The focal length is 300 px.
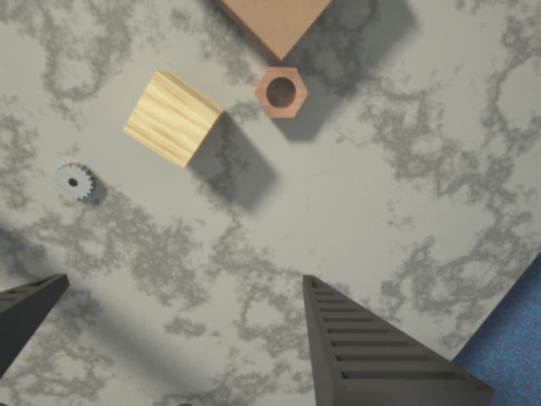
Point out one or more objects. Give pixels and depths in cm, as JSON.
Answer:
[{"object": "nut", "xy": [297, 92], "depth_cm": 20.4}, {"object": "block", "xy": [172, 117], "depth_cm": 18.2}, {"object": "gear", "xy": [69, 183], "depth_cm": 23.0}]

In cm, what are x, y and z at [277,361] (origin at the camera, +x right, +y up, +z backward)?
(0.8, -17.2, -32.3)

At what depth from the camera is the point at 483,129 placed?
238 millimetres

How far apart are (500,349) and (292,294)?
0.454 metres

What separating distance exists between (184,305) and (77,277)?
99 mm

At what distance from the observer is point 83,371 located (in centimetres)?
31.4

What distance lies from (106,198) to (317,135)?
177 millimetres

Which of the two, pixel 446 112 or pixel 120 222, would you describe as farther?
pixel 120 222

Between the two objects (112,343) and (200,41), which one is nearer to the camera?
(200,41)

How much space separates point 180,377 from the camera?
12.79 inches

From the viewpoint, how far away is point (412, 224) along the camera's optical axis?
26.8 cm

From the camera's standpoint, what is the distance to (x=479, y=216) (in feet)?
0.879

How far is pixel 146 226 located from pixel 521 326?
59.1 centimetres

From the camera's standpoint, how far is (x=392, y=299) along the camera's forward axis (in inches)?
11.78

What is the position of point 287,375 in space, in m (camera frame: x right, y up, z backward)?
(0.019, -0.193, -0.333)

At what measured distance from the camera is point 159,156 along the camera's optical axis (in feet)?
0.764

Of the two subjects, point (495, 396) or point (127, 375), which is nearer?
point (127, 375)

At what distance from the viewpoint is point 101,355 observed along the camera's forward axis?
1.007 ft
